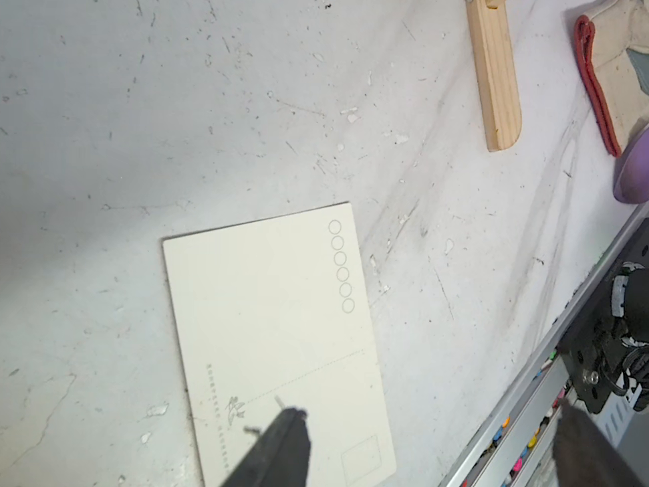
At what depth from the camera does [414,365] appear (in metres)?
0.28

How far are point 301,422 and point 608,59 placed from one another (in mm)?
434

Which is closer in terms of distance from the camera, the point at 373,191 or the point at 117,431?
the point at 117,431

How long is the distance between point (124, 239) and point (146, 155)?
0.03 metres

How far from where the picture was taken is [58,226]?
20.5cm

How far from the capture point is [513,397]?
12.66 inches

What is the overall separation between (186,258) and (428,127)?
0.517ft

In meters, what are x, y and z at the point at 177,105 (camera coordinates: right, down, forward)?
(-0.064, -0.060, 0.221)

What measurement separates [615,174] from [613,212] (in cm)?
3.6

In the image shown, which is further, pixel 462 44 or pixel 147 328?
pixel 462 44

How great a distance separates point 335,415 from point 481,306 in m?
0.12

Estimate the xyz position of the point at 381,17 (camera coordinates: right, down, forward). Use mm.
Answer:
(34, -132, 268)

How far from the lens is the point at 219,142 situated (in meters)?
0.23

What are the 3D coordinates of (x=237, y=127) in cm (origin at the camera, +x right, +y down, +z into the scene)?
(-4.0, -5.4, 23.2)

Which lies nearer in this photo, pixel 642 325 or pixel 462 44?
pixel 462 44

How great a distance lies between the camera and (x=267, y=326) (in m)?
0.24

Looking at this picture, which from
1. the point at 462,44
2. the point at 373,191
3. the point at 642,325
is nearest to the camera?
the point at 373,191

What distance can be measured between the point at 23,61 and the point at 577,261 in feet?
1.22

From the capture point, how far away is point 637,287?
342 millimetres

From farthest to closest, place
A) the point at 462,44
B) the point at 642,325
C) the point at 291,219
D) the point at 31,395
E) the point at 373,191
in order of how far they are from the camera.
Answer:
1. the point at 642,325
2. the point at 462,44
3. the point at 373,191
4. the point at 291,219
5. the point at 31,395

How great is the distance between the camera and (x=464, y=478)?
0.30 metres

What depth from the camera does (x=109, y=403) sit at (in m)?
0.21

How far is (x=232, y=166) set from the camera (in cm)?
23.1
